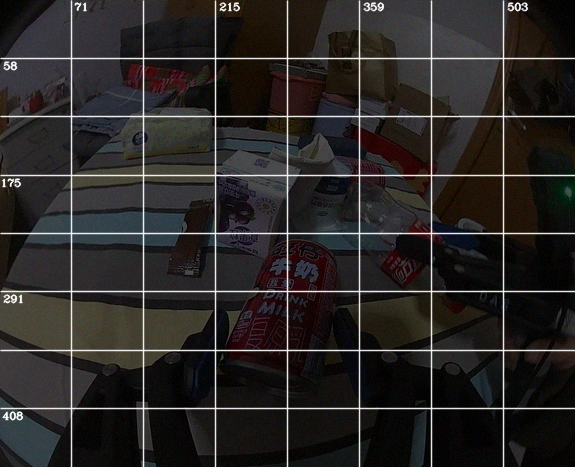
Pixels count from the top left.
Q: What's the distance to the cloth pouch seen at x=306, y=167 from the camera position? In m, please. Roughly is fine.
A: 0.16 metres from the camera.
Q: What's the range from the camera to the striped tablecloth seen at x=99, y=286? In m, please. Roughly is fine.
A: That's 0.12 metres.
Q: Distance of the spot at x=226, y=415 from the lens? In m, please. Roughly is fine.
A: About 0.09 metres from the camera.
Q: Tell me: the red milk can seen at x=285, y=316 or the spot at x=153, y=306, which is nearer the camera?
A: The red milk can seen at x=285, y=316, by the look of it.
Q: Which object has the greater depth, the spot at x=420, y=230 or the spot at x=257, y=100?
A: It's the spot at x=257, y=100.
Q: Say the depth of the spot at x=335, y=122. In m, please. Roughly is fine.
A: Around 0.92 metres.
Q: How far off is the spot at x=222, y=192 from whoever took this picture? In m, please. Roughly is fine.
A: 0.14 metres, roughly.
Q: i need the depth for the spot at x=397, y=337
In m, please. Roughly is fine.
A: The camera is 0.15 metres from the spot at x=397, y=337.
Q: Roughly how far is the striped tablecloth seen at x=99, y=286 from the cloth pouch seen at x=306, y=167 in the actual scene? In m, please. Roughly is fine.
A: I get 0.18 metres.
